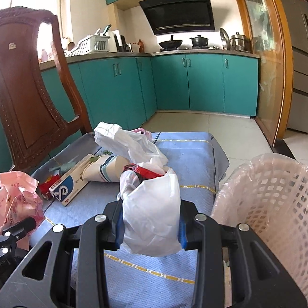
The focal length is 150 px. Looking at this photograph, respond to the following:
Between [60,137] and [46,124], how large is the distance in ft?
0.201

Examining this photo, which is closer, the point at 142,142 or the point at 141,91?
the point at 142,142

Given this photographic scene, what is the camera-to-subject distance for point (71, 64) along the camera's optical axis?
2.001 ft

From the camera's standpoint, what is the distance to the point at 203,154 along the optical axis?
12.52 inches

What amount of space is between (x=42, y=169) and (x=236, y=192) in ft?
1.490

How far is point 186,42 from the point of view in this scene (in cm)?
155.4

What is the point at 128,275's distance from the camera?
0.442 feet

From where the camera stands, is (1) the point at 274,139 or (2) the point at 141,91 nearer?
(1) the point at 274,139

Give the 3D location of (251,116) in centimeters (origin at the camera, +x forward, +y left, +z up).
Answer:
(149.1, -122.8, 46.7)

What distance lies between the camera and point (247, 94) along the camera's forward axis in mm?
1346

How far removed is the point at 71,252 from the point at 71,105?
0.814 metres

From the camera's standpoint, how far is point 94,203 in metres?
0.250

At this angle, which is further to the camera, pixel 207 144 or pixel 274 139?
pixel 274 139

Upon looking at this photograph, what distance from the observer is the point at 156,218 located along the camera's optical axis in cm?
8.3

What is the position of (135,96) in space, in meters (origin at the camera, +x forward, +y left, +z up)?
(1.317, 0.180, 0.552)

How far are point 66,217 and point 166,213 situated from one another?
0.788 feet

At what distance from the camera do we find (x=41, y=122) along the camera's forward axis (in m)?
0.307
